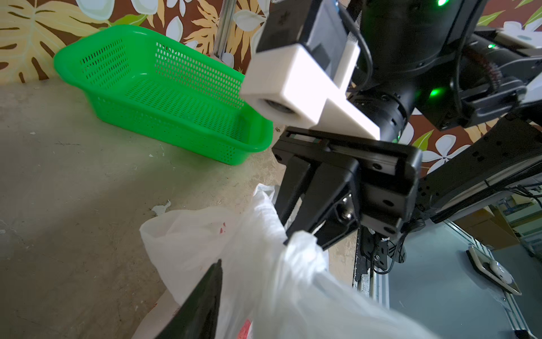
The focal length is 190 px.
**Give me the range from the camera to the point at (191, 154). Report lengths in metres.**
0.413 m

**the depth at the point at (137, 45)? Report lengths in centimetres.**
44.7 cm

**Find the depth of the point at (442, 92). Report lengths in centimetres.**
15.9 cm

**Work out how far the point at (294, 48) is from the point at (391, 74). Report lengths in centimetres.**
11.4 cm

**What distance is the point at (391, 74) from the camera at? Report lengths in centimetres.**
14.4 cm

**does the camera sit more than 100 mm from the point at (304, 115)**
no

